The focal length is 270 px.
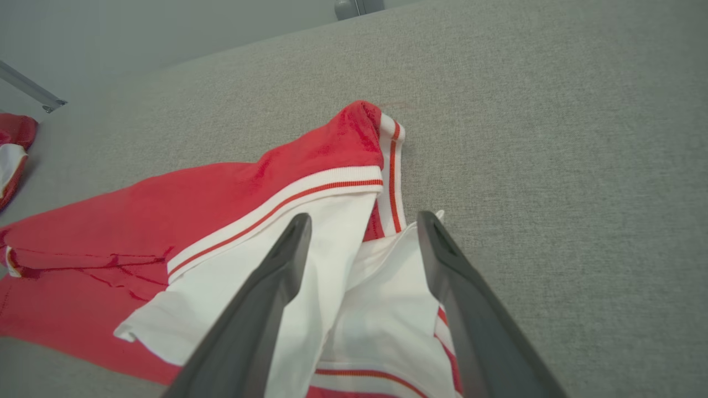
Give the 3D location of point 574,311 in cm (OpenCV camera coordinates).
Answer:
(11.1, 5.6, 13.2)

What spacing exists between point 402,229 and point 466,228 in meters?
0.039

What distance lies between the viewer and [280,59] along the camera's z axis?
11.90 inches

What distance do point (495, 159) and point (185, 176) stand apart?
0.241m

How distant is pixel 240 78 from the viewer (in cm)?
30.4

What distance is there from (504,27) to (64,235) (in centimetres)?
44.8

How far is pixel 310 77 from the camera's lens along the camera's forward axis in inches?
10.50

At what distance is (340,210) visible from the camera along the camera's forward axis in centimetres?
15.6

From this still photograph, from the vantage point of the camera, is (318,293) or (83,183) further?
(83,183)

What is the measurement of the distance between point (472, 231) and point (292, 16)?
2.149 feet

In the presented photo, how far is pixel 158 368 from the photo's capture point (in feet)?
0.586

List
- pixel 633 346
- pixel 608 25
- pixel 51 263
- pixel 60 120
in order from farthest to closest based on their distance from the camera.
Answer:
1. pixel 60 120
2. pixel 51 263
3. pixel 608 25
4. pixel 633 346

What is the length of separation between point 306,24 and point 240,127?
49.4cm

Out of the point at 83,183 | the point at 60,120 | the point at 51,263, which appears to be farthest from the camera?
the point at 60,120

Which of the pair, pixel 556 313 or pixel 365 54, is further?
pixel 365 54

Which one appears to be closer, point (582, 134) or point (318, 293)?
point (318, 293)

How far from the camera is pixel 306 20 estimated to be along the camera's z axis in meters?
0.613

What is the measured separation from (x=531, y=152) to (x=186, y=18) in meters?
0.768

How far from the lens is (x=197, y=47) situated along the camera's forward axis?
0.674 m

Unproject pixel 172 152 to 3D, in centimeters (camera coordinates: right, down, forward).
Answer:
(-18.2, -4.6, 27.2)

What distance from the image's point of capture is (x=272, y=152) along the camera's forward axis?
0.212 m

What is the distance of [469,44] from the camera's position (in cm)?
23.1

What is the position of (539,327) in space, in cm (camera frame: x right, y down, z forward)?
(9.3, 6.5, 13.3)
